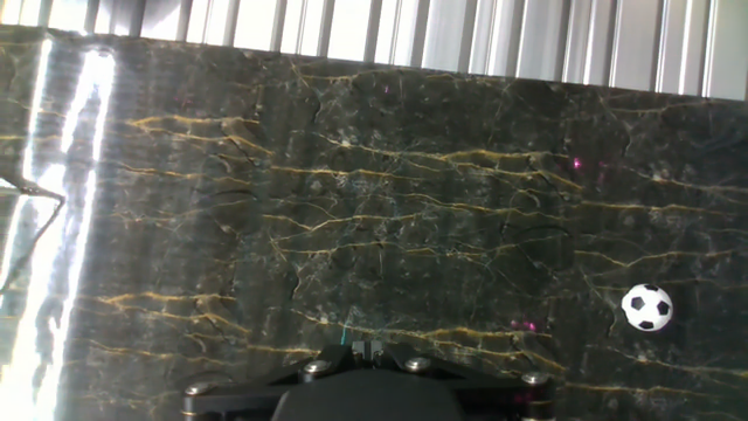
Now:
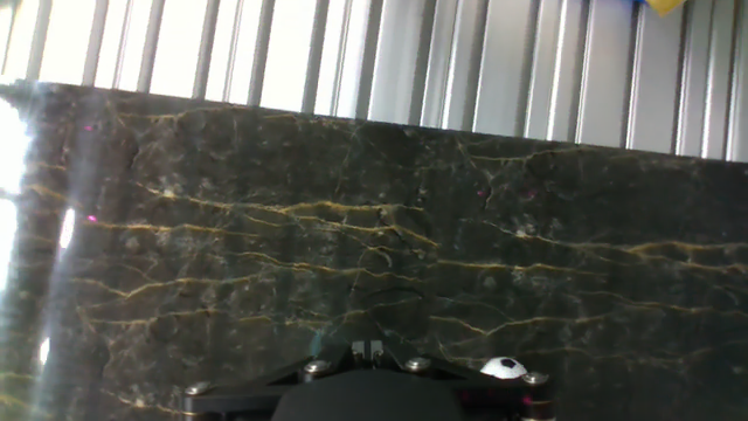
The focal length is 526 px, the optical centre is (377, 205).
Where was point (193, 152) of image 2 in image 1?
[365, 108]
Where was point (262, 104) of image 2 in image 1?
[424, 65]
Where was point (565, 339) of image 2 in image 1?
[696, 271]
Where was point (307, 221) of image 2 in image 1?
[464, 167]
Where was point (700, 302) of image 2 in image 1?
out of view
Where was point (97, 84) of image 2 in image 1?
[283, 50]
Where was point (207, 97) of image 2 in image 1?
[376, 60]
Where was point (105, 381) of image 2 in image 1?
[295, 302]
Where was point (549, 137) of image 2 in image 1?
[681, 91]
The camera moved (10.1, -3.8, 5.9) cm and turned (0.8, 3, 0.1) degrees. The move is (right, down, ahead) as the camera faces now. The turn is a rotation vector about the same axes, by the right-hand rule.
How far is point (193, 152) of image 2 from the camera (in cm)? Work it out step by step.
In image 1: (365, 108)
Lens distortion: small
Without the rotation = (365, 108) rotated by (-0.8, -3, -0.1) degrees = (337, 115)
Disparity in x = 337 - 193 = 144 px
Pixels from centre = 337 - 377 = -40 px
Depth = (focal length * move right - pixels from centre * move ahead) / disparity = (526 * 10.1 - (-40) * 5.9) / 144 = (5312.6 - (-236)) / 144 = 5548.6 / 144 = 38.5 cm
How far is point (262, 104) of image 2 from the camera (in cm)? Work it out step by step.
In image 1: (424, 65)
Lens distortion: small
Without the rotation = (424, 65) rotated by (-0.8, -3, -0.1) degrees = (396, 73)
Disparity in x = 396 - 262 = 134 px
Pixels from centre = 396 - 377 = 19 px
Depth = (focal length * move right - pixels from centre * move ahead) / disparity = (526 * 10.1 - 19 * 5.9) / 134 = (5312.6 - 112.1) / 134 = 5200.5 / 134 = 38.8 cm
